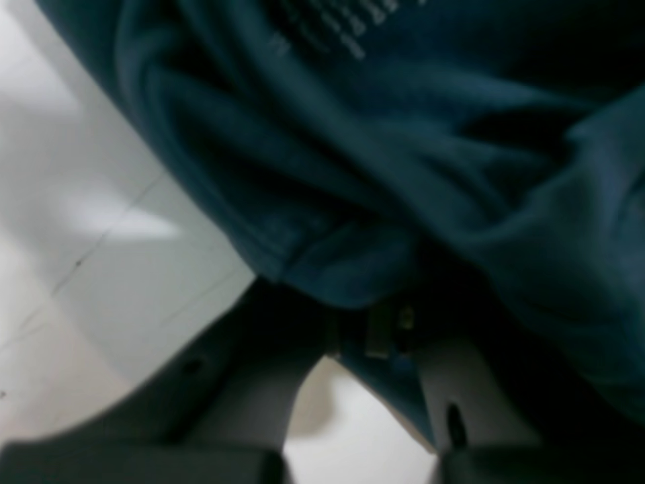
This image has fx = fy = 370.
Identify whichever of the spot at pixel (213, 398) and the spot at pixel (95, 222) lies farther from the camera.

spot at pixel (95, 222)

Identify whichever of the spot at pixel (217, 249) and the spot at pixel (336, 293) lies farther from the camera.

spot at pixel (217, 249)

